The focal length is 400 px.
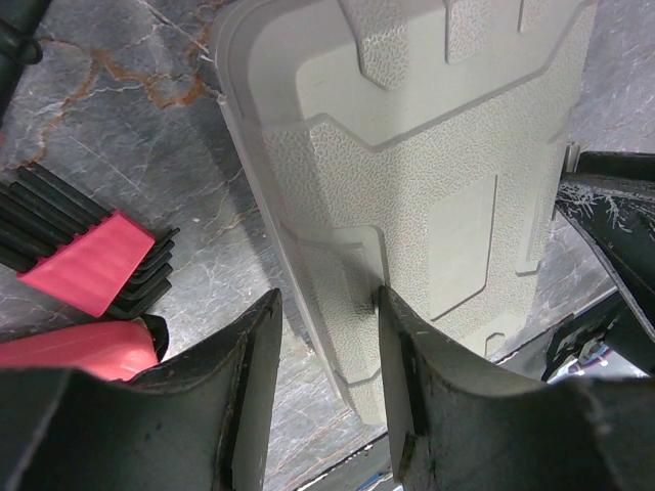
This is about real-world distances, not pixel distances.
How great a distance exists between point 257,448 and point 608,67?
257 mm

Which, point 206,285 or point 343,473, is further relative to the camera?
point 343,473

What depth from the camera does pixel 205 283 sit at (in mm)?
165

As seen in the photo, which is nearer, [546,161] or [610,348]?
[546,161]

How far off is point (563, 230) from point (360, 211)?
240 millimetres

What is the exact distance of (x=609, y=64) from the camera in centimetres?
21.9

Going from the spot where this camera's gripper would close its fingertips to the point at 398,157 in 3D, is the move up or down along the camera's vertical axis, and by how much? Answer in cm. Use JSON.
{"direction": "up", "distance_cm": 4.5}

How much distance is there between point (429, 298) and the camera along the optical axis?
0.165 m

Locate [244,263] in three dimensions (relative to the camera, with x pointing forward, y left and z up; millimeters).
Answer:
(169, 38, -7)

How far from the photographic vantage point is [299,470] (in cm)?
29.4

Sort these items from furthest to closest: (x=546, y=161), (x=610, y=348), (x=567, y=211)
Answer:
(x=610, y=348), (x=567, y=211), (x=546, y=161)

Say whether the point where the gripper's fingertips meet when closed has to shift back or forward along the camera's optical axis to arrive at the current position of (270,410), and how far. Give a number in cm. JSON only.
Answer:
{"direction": "back", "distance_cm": 3.2}

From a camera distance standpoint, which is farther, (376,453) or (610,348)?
(610,348)

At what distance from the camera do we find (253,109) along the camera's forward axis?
0.313ft

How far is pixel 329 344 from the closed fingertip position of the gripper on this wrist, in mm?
20

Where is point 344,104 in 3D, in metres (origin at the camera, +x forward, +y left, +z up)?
(0.099, -0.003, 0.035)

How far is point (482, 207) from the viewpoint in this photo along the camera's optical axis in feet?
0.486

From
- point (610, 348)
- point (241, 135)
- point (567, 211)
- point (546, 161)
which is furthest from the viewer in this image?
point (610, 348)

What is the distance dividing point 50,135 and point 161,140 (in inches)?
1.15

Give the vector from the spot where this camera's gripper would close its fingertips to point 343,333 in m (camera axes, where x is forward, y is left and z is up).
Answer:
(0.004, -0.006, -0.014)

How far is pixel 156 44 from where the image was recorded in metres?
0.113

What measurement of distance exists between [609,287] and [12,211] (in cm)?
49.2

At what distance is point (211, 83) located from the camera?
125 millimetres

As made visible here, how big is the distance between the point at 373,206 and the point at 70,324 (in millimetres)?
118

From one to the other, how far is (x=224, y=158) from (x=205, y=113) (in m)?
0.017

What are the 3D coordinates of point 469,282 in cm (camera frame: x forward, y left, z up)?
(17.3, -5.9, -1.6)

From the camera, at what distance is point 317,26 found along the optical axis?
0.089 meters
